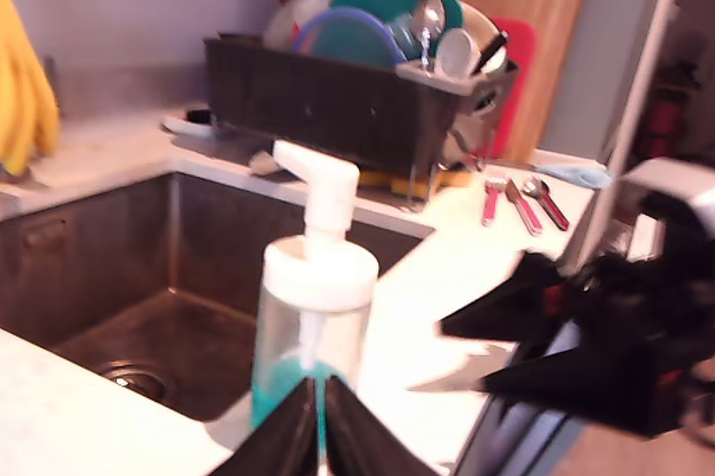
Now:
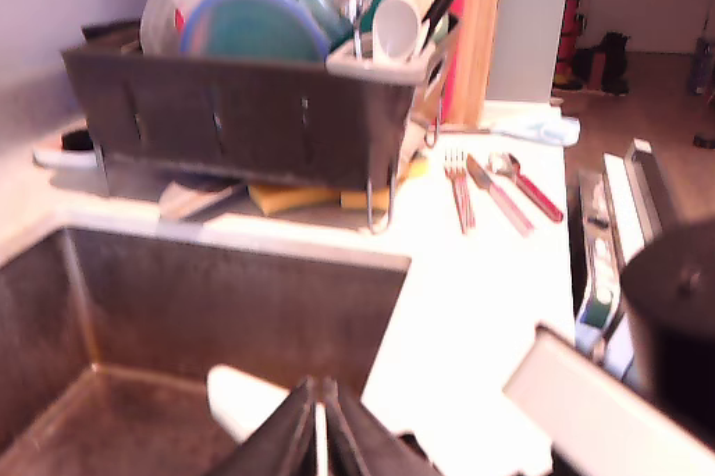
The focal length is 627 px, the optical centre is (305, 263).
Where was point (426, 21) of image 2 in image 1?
[480, 53]
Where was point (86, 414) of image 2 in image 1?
[159, 319]
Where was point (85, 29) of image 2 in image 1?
[221, 33]
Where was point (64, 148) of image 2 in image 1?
[187, 119]
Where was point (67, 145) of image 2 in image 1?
[190, 118]
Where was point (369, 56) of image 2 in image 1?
[431, 71]
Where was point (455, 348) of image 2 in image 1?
[446, 279]
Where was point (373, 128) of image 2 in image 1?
[422, 124]
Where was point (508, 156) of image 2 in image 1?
[540, 182]
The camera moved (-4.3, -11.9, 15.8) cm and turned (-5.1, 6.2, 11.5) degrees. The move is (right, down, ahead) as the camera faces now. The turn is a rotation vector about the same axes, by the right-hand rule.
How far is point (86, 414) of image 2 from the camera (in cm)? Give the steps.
Match in image 1: (159, 319)
Lens distortion: small
Without the rotation = (159, 319) rotated by (5.1, -6.2, -11.5) degrees = (96, 300)
Disparity in y = 300 - 414 = -114 px
Pixels from centre = 300 - 263 = 37 px
Depth = (focal length * move down - pixels from centre * move ahead) / disparity = (627 * (-11.9) - 37 * 15.8) / (-114) = (-7461.3 - 584.6) / (-114) = -8045.9 / (-114) = 70.6 cm
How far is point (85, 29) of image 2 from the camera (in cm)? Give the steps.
Match in image 1: (221, 33)
Lens distortion: small
Without the rotation = (221, 33) rotated by (5.1, -6.2, -11.5) degrees = (93, -9)
Disparity in y = -9 - 29 = -38 px
Pixels from centre = -9 - 263 = -272 px
Depth = (focal length * move down - pixels from centre * move ahead) / disparity = (627 * (-11.9) - (-272) * 15.8) / (-38) = (-7461.3 - (-4297.6)) / (-38) = -3163.7 / (-38) = 83.3 cm
